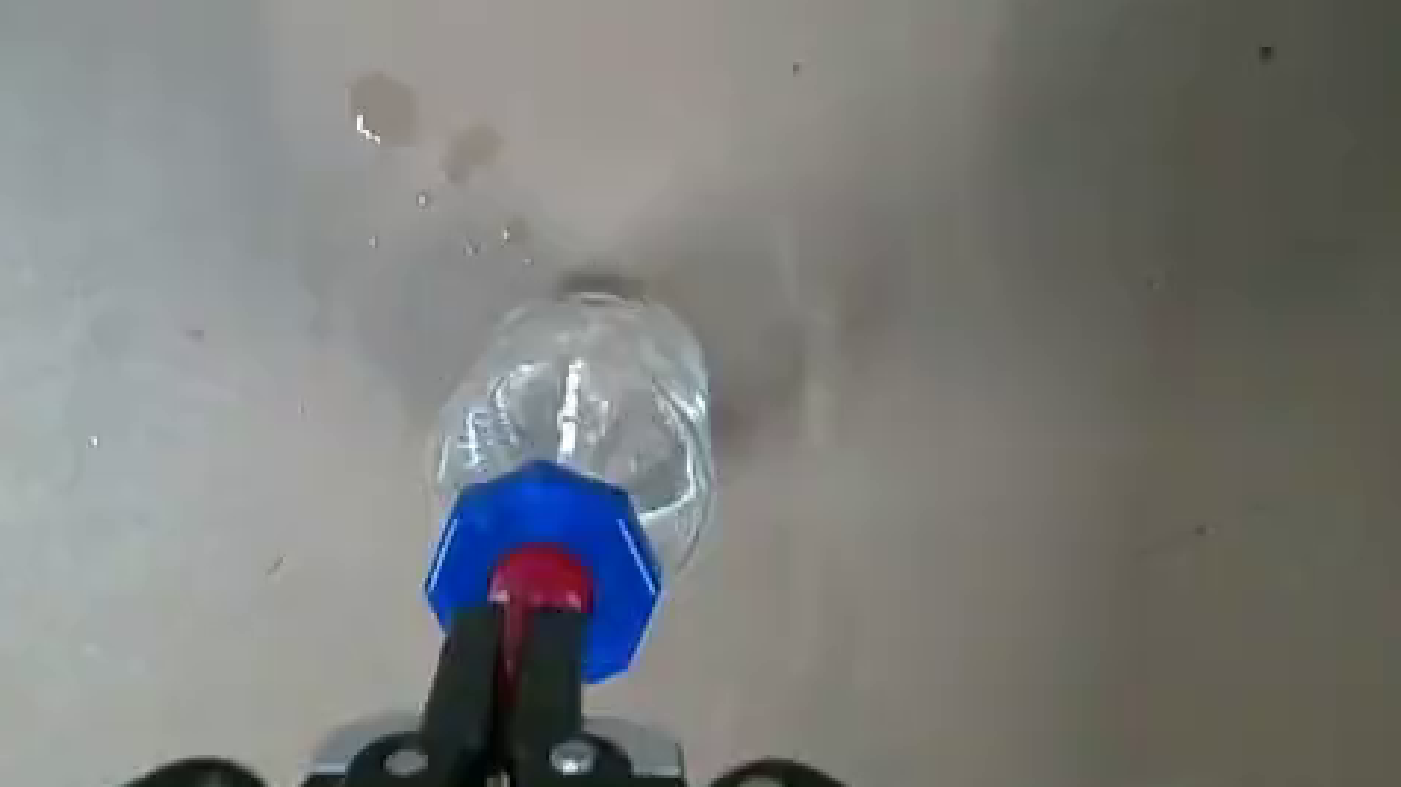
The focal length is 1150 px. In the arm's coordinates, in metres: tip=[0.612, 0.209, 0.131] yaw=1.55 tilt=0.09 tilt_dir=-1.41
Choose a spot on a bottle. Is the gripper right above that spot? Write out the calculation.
Bottle: pixel (588, 408)
Where the gripper would land: (597, 420)
Offset right in the image ≈ 0.003 m
Offset up in the image ≈ 0.018 m
Image right, in the arm's axes = (cos(yaw), sin(yaw)) = (cos(1.55), sin(1.55)) = (0.021, 1.000)
Image up, in the arm's axes = (-sin(yaw), cos(yaw)) = (-1.000, 0.021)
Move = offset right × image right + offset up × image up = 0.003 × (0.021, 1.000) + 0.018 × (-1.000, 0.021) = (-0.018, 0.003) m
Target = tip + move = (0.612, 0.209) + (-0.018, 0.003) = (0.594, 0.212) m
Length of the move = √((-0.018)² + 0.003²) = 0.018 m
Lined up (within 0.02 m)? 0.018 < 0.02, so yes
